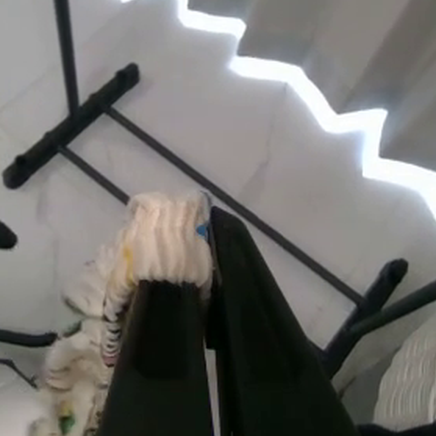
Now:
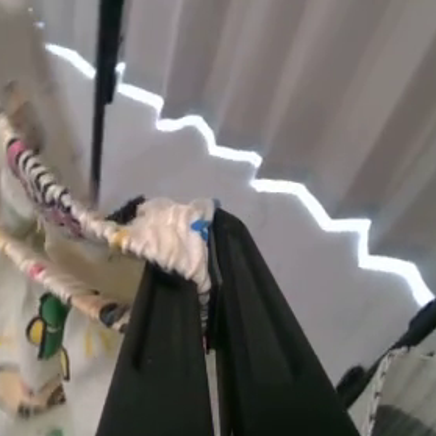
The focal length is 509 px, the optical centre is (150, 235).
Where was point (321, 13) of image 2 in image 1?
out of view
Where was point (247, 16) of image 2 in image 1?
out of view
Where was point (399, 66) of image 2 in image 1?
out of view
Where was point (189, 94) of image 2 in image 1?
out of view
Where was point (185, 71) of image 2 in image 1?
out of view
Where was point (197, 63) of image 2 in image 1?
out of view
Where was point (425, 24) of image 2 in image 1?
out of view
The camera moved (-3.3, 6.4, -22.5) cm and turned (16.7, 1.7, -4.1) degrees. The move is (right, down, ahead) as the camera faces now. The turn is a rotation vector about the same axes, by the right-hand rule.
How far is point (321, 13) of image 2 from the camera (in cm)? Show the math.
In image 1: out of view, so can't triangulate
Estimated depth ≈ 133.7 cm
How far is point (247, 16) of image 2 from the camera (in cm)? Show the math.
In image 1: out of view, so can't triangulate
Estimated depth ≈ 146.7 cm
